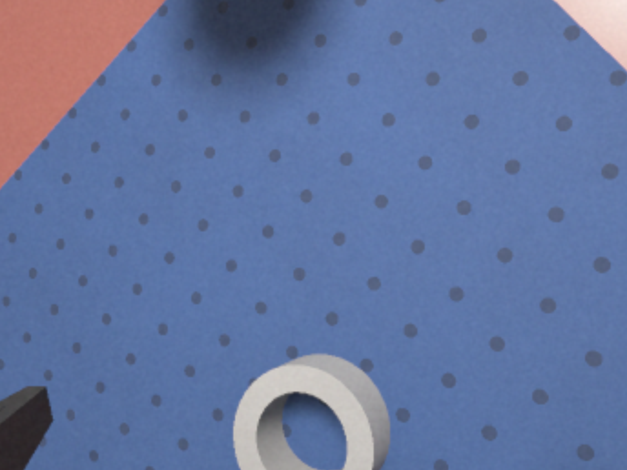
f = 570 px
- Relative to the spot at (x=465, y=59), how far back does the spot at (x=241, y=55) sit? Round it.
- approximately 0.03 m
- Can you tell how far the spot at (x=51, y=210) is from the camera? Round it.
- approximately 0.25 m
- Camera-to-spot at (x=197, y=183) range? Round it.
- approximately 0.22 m
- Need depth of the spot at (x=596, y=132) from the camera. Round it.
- approximately 0.17 m
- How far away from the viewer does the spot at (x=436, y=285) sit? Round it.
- approximately 0.19 m
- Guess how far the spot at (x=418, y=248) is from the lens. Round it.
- approximately 0.19 m
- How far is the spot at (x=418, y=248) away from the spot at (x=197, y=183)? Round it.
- approximately 0.09 m
